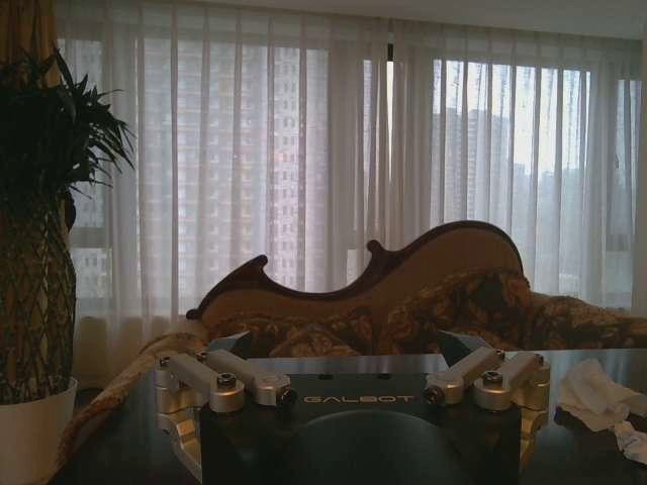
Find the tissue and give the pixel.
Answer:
(596, 392)

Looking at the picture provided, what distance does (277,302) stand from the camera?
186.1 cm

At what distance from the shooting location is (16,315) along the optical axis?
157.3 cm

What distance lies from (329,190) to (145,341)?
4.698ft

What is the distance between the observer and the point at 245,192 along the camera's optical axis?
2.434m

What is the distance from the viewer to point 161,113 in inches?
92.48

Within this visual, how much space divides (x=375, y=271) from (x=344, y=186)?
0.758 m

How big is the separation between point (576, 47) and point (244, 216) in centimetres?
254.8

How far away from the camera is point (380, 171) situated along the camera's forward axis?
2.570 metres

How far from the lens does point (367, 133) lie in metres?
2.542

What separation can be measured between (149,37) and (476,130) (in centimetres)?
212.9

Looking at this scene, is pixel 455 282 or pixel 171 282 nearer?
pixel 455 282

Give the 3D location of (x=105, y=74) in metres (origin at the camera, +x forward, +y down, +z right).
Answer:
(2.310, -1.018, -1.280)

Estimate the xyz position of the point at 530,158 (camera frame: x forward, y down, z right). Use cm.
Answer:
(271.3, -61.7, 141.0)

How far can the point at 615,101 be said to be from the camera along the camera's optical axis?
109.69 inches

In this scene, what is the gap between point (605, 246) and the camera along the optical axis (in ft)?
9.294

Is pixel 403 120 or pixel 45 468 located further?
pixel 403 120
